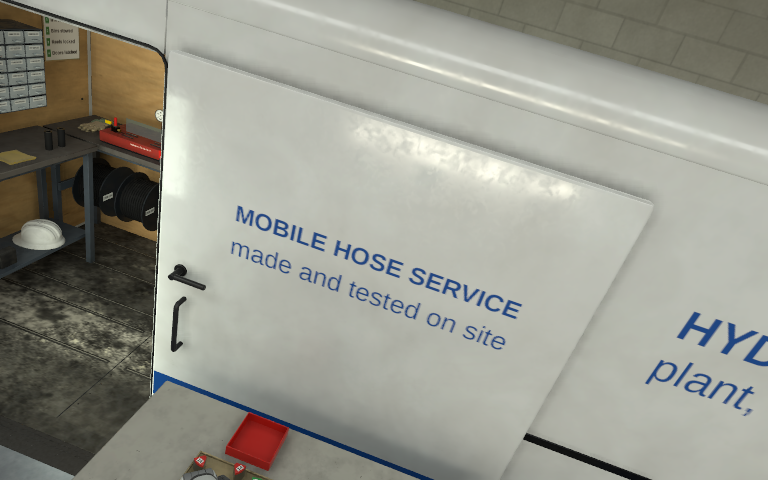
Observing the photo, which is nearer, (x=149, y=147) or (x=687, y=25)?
(x=149, y=147)

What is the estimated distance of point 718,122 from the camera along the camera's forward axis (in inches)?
43.78

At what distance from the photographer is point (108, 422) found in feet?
7.665

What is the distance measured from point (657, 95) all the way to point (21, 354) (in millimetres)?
3126

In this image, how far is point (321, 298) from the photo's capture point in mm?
1484

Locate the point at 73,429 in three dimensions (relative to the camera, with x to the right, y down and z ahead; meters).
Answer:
(-1.487, 0.907, 2.259)

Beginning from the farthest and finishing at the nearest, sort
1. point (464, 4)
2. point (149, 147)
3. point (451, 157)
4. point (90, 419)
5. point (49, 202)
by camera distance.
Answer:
point (464, 4), point (49, 202), point (149, 147), point (90, 419), point (451, 157)

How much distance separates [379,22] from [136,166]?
2.998 meters

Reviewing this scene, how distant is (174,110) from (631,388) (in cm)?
157.0

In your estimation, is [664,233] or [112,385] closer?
[664,233]

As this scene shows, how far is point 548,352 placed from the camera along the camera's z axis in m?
1.379

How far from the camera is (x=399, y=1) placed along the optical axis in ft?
4.006

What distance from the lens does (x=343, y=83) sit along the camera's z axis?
4.106 ft

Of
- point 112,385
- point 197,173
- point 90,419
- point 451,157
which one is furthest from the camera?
point 112,385

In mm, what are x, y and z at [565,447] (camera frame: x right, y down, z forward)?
(600, 686, 1560)

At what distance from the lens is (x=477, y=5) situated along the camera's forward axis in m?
3.689

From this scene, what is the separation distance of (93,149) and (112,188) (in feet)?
1.423

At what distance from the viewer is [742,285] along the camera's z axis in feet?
4.029

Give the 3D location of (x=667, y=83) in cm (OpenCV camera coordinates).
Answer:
(69.1, -38.1, 115.0)

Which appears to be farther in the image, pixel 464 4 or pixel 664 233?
pixel 464 4

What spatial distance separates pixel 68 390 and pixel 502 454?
2.198 metres

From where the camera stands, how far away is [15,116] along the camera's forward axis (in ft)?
9.445

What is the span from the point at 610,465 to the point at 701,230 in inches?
33.05
